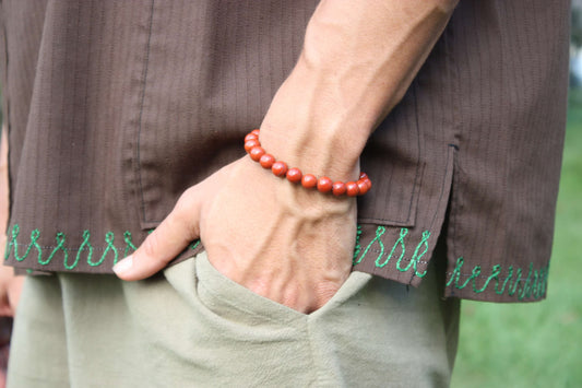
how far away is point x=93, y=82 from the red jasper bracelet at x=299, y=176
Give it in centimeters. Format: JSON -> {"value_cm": 15.2}
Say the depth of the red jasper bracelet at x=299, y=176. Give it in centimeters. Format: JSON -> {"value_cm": 48.5}
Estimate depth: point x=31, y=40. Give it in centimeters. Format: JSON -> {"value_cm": 59.2}
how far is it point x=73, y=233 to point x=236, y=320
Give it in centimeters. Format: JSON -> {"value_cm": 12.3}
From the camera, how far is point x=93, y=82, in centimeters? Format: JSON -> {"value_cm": 54.9}
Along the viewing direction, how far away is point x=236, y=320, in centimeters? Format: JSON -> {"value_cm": 49.5}
